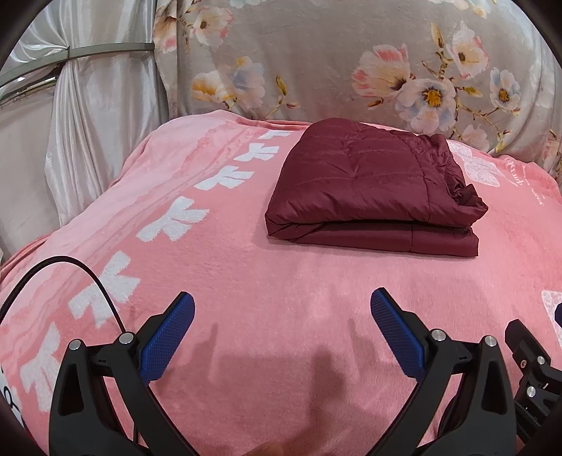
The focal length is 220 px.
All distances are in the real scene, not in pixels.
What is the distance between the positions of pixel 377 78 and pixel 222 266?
621 mm

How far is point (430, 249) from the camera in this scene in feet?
0.609

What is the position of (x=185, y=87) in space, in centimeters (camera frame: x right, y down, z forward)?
(-33.8, -50.2, 59.5)

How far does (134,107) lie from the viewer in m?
0.498

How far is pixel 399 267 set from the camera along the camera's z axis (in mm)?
186

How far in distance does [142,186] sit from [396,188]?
0.505m

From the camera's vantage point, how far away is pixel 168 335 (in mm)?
76

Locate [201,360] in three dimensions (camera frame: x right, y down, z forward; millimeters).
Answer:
(-59, 98, 130)

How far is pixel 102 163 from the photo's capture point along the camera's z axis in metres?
0.443

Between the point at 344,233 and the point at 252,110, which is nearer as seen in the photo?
the point at 344,233

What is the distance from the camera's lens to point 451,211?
0.536 ft

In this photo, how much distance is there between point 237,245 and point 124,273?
0.480 ft

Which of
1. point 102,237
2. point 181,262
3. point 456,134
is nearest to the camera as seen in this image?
point 181,262

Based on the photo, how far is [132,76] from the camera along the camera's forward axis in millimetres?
441

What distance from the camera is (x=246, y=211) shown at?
29.8 cm

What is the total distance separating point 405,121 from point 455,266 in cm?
57.0

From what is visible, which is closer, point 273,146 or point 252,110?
point 273,146

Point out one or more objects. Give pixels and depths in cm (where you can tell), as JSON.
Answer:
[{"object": "pink blanket", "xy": [281, 280], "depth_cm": 19.3}, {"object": "grey floral cloth", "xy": [351, 63], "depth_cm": 44.4}, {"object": "dark red quilted jacket", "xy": [368, 182], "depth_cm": 19.7}, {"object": "black cable", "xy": [60, 259]}]
